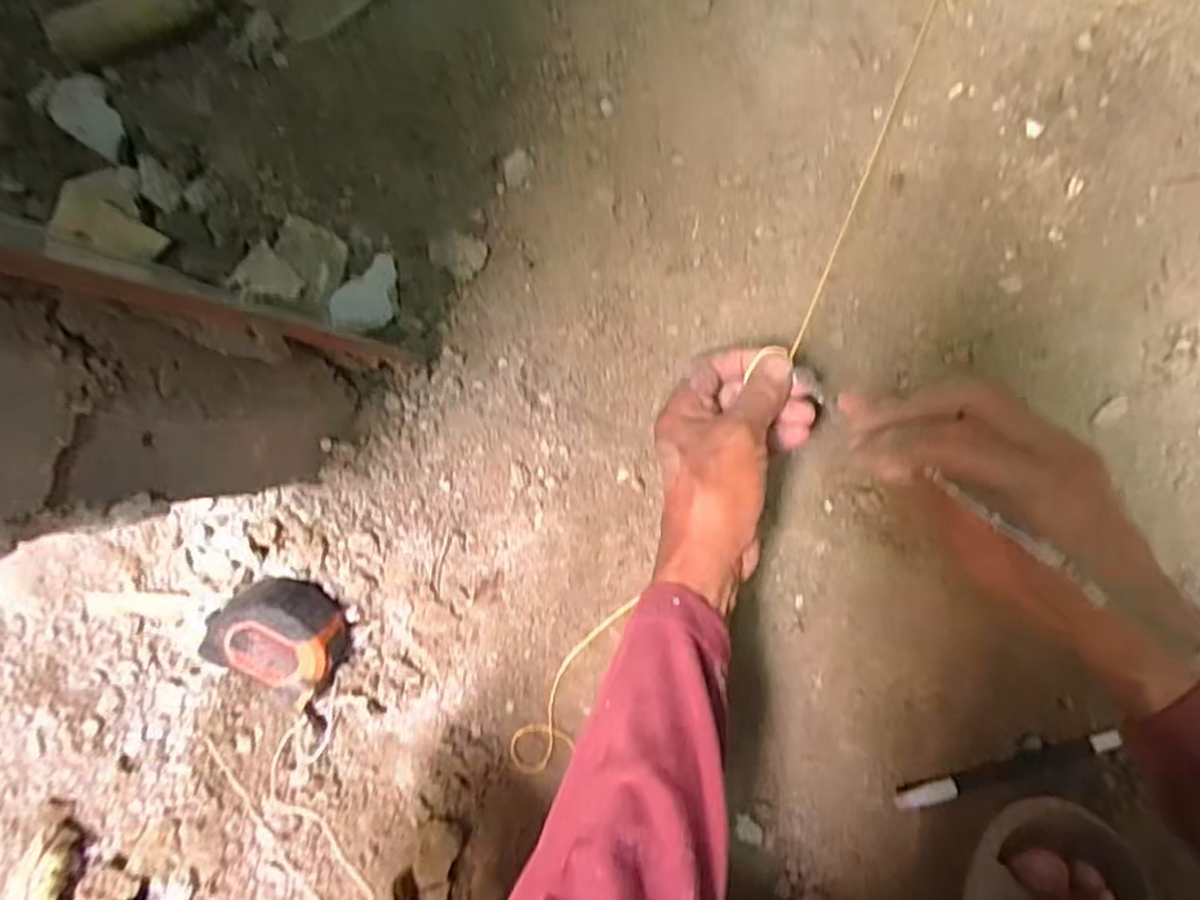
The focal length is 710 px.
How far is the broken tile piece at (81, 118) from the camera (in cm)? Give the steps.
Edges: (53, 86), (126, 138)
Real size parallel to the image plane ~ 7.1 cm
Size in the image = sqrt((126 - 53)**2 + (138 - 86)**2) = 90 px
Distance from the camera = focal length * real size / size in the image = 710 * 7.1 / 90 = 56.0 cm
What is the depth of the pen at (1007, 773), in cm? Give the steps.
Edges: (893, 802), (1120, 734)
Real size parallel to the image plane ~ 14.3 cm
Size in the image = sqrt((1120 - 893)**2 + (802 - 734)**2) = 237 px
Distance from the camera = focal length * real size / size in the image = 710 * 14.3 / 237 = 42.8 cm
